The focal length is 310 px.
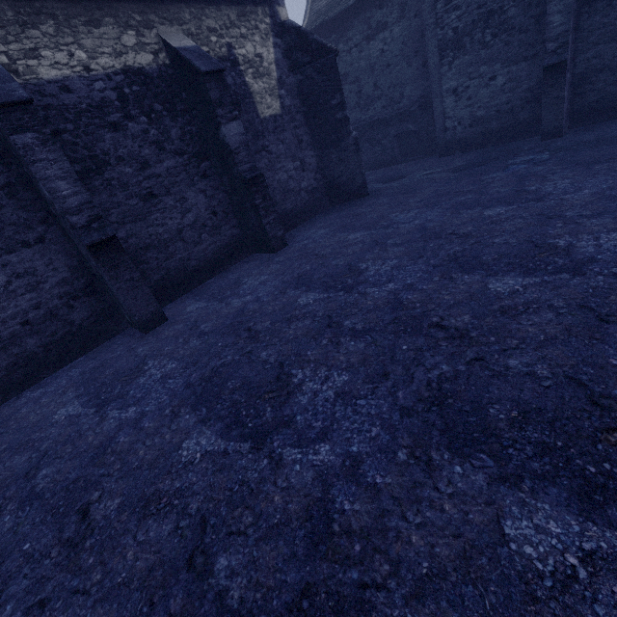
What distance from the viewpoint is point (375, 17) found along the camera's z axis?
13641mm

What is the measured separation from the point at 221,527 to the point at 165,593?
0.56 metres

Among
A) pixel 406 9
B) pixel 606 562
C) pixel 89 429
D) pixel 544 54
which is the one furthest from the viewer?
pixel 406 9

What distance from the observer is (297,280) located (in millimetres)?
7152

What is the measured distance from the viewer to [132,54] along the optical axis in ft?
24.1

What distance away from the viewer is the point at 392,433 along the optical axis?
301cm

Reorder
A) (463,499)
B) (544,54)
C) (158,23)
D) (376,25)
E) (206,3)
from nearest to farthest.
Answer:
(463,499)
(158,23)
(206,3)
(544,54)
(376,25)

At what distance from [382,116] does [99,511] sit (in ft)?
60.0

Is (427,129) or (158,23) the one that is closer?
(158,23)

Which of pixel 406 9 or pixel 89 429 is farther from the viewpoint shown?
pixel 406 9

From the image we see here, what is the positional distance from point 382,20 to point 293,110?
726 centimetres

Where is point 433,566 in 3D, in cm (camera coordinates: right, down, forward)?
(84, 173, 207)

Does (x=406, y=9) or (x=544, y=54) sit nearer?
(x=544, y=54)

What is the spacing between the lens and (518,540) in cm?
204

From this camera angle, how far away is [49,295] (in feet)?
22.3

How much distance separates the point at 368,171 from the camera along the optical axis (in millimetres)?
17859

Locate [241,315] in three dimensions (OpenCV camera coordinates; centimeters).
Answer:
(-140, 15, 645)

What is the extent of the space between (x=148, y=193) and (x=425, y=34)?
41.6 ft

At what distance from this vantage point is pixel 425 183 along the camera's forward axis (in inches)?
438

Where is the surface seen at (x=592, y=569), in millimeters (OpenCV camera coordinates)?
(1682, 1545, 1827)

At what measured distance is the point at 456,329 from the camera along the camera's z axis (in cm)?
399

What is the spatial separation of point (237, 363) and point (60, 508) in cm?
262

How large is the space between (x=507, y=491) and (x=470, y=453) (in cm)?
36
